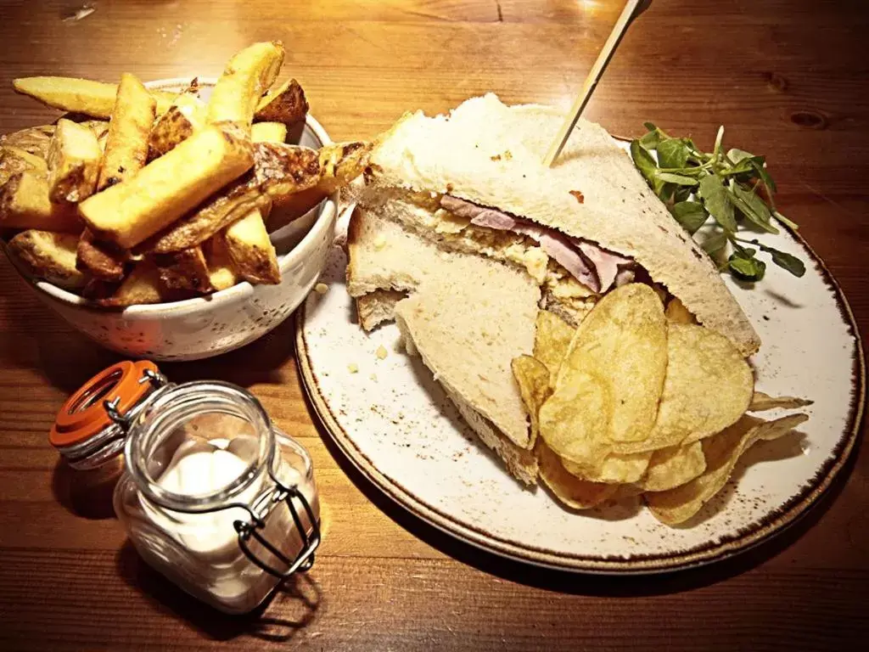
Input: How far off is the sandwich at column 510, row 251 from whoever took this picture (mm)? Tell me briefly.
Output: Depth: 503mm.
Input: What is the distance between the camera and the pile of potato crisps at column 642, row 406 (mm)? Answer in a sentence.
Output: The camera is 430mm from the pile of potato crisps at column 642, row 406.
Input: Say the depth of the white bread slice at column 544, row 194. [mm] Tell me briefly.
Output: Around 488mm.
